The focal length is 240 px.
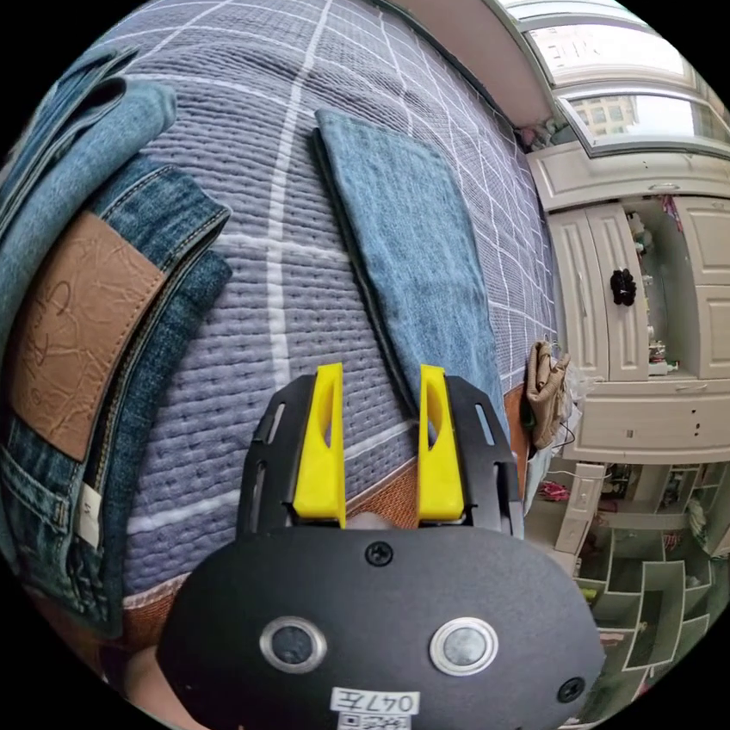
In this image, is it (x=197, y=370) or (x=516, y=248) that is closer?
(x=197, y=370)

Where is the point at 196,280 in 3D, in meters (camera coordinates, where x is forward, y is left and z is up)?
(0.222, 0.186, 0.093)

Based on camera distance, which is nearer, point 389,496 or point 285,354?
point 285,354

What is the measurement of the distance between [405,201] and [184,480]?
26.38 inches

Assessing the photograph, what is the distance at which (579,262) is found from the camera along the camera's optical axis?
6.658 feet

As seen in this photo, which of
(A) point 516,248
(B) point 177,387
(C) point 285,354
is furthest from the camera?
(A) point 516,248

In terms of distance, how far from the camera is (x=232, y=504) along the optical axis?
0.886 feet

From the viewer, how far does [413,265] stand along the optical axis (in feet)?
1.61

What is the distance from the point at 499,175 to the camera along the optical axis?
51.15 inches

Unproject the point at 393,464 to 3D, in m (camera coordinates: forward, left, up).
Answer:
(0.486, -0.060, -0.211)

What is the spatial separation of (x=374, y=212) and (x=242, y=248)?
0.874 feet

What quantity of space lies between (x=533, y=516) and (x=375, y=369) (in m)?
4.82

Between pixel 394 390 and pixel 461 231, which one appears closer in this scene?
pixel 394 390

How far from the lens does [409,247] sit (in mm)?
486

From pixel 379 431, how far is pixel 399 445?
72 millimetres

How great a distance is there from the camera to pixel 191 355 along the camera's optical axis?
25.2 cm

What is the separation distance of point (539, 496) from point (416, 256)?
3.73 metres

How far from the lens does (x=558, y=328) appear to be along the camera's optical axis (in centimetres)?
238.9

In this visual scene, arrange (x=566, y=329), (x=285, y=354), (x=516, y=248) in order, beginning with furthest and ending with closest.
(x=566, y=329) → (x=516, y=248) → (x=285, y=354)

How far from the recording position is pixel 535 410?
1.23 metres

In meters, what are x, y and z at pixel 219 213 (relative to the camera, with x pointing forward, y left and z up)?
(0.222, 0.172, 0.176)

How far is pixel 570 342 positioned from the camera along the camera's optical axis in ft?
7.49

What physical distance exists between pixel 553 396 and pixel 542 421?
0.20 metres
